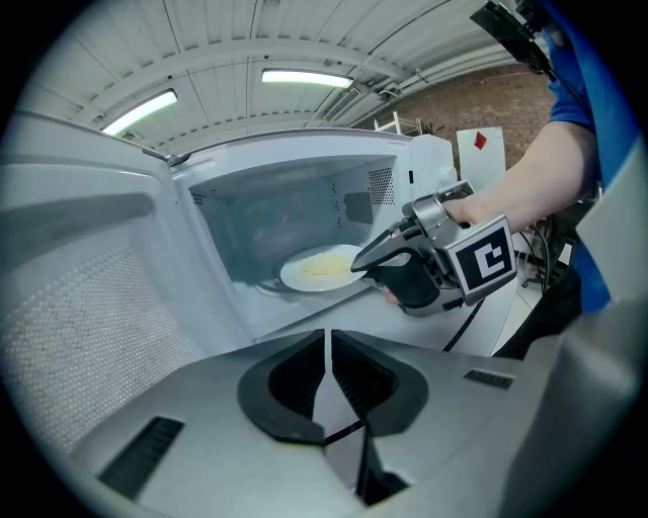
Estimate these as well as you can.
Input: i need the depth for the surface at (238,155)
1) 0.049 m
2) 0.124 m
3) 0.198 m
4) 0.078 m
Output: 2
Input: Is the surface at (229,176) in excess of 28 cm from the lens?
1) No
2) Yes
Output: 1
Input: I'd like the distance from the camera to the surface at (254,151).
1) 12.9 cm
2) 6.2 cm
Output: 1
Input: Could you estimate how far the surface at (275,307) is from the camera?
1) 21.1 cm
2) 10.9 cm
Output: 1
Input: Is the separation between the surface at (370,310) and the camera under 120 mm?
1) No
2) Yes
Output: 1
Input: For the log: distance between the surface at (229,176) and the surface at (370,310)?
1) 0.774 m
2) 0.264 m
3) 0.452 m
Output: 2
